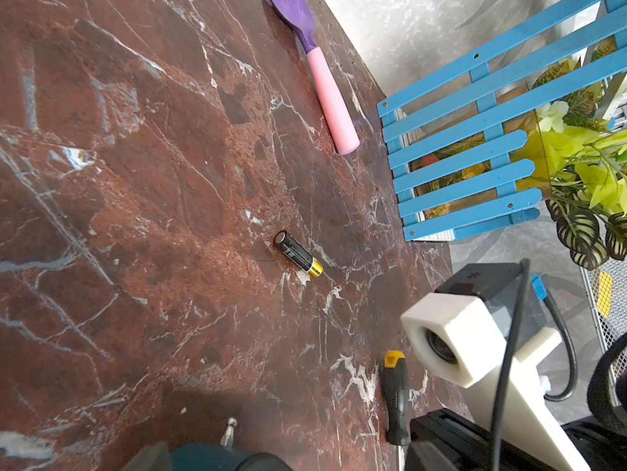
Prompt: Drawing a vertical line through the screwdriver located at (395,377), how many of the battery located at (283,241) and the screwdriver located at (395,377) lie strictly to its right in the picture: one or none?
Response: none

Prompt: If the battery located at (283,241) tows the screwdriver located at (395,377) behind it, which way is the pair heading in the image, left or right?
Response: left

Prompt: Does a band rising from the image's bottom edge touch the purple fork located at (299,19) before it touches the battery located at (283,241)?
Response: no

